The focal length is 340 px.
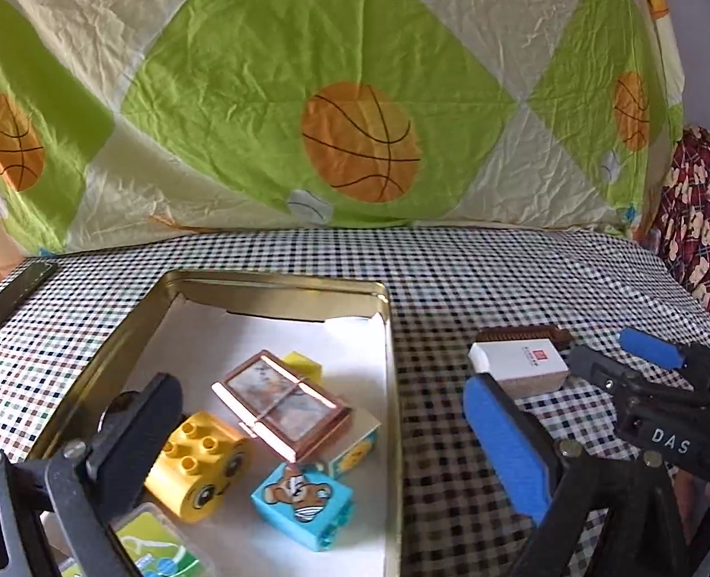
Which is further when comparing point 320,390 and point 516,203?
point 516,203

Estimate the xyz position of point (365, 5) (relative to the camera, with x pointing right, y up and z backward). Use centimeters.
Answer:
(2.3, 33.0, -29.9)

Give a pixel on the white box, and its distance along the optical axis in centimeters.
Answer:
(519, 363), 23.6 centimeters

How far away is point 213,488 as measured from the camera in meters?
0.145

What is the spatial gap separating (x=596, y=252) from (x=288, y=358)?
20.72 inches

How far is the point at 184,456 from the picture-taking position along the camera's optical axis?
0.140m

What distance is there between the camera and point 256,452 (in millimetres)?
186

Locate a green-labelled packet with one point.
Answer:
(159, 556)

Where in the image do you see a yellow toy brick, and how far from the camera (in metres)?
(198, 464), 0.135 metres

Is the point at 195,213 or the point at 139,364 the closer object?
the point at 139,364

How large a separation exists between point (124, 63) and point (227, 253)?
287 millimetres

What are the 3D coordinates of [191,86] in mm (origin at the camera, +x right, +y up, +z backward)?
(-184, 235, -311)

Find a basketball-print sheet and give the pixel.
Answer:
[332,65]

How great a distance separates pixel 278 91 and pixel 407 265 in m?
0.258

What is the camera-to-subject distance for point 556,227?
0.525m

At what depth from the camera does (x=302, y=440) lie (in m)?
0.148

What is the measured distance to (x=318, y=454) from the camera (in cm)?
15.7

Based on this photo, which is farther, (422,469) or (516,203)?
(516,203)

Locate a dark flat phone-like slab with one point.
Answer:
[20, 294]

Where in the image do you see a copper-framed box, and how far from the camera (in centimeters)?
(285, 408), 16.5 centimeters

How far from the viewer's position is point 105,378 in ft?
0.607

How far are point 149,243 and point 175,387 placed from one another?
42.1 centimetres

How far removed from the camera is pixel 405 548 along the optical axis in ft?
0.470
